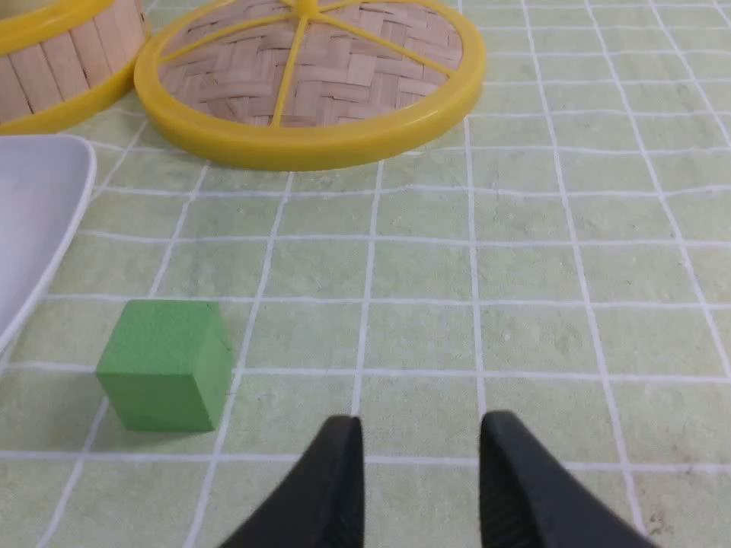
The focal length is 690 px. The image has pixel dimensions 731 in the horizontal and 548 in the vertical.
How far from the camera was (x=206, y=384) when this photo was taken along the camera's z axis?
24.9 centimetres

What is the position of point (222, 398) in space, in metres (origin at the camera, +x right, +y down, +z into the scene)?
(-0.055, 0.048, 0.266)

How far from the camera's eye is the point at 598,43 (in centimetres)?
48.0

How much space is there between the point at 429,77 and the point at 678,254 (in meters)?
0.181

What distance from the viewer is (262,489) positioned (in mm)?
240

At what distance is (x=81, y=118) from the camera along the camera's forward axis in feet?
1.415

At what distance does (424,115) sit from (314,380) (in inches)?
7.28

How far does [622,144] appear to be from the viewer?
15.24 inches

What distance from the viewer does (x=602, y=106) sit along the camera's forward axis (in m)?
0.418

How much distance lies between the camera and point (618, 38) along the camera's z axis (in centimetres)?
48.4

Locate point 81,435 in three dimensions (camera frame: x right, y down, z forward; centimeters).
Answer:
(-10.5, 6.0, 26.1)

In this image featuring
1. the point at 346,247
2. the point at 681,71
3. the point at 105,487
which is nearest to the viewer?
the point at 105,487

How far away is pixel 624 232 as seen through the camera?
331 millimetres

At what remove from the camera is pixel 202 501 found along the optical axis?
238 mm

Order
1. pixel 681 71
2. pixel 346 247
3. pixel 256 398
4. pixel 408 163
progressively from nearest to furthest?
1. pixel 256 398
2. pixel 346 247
3. pixel 408 163
4. pixel 681 71

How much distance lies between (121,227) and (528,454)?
29.8cm

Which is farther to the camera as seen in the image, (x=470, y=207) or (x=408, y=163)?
(x=408, y=163)

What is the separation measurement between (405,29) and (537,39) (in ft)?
0.347

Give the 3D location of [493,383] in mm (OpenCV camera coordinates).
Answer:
(50, 43, 268)

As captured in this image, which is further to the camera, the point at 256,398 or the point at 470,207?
the point at 470,207

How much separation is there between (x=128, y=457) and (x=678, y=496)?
0.193 metres

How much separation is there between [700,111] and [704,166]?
0.058m

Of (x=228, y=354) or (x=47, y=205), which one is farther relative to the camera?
(x=47, y=205)
